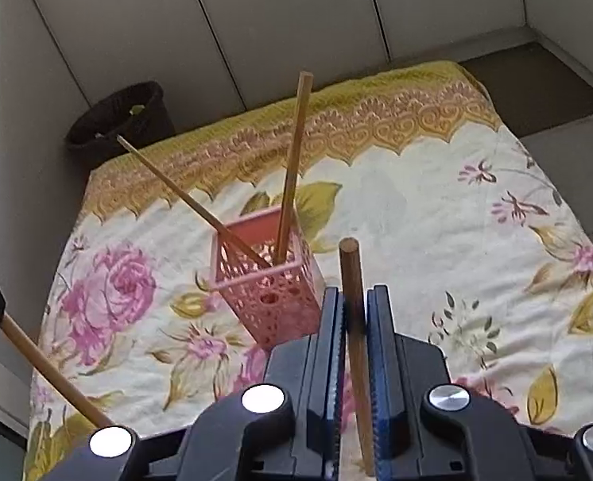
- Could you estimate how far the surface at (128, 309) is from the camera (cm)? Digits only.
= 54
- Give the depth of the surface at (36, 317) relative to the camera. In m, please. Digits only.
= 0.83
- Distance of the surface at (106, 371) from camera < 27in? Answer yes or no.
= Yes
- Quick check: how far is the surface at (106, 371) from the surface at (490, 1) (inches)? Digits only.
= 47
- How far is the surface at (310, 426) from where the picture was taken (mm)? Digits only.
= 76
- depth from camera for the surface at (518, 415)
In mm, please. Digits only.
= 313
